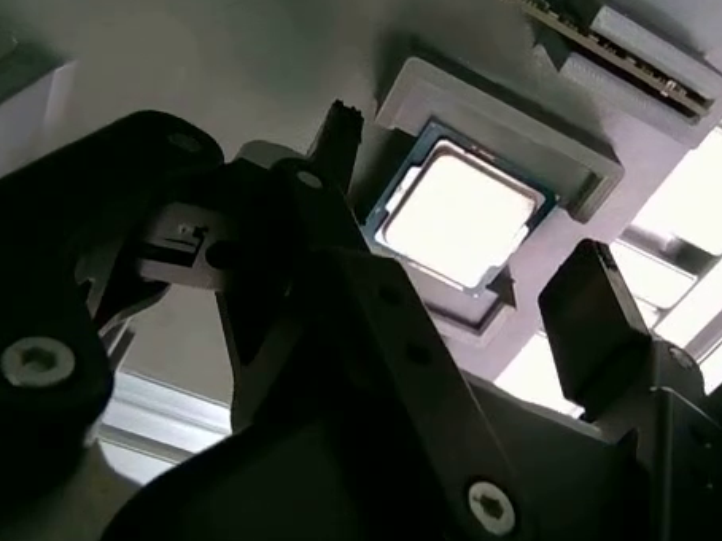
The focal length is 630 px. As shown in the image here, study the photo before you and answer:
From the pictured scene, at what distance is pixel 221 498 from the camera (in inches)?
2.50

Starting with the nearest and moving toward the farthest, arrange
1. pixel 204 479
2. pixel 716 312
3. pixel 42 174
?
pixel 204 479, pixel 42 174, pixel 716 312

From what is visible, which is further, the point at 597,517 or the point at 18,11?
the point at 18,11

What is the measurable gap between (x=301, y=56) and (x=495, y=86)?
0.046 metres

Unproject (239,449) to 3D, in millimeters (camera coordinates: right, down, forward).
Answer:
(-13, 19, 71)

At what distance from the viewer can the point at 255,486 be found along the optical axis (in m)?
0.066

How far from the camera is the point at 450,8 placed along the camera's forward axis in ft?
0.446

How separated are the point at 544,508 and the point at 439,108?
9.1 centimetres

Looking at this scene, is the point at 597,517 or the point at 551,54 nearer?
the point at 597,517

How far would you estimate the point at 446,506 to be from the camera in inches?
2.49

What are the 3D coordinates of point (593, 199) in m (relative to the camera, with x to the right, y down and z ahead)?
(0.057, -0.017, 0.148)

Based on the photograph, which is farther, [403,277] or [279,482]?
[403,277]

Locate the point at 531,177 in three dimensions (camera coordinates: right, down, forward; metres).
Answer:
(0.041, -0.022, 0.148)

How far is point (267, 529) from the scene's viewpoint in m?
0.063

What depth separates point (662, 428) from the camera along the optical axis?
0.302 ft

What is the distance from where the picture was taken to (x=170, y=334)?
0.661ft

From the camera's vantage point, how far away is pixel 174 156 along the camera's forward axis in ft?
0.342

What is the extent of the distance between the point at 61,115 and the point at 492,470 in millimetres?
139

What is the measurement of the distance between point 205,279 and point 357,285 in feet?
0.106

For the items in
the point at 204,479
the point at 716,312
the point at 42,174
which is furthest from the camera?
the point at 716,312

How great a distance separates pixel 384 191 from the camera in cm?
16.2

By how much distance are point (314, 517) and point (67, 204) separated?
0.052 meters

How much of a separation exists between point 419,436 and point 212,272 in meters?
0.054
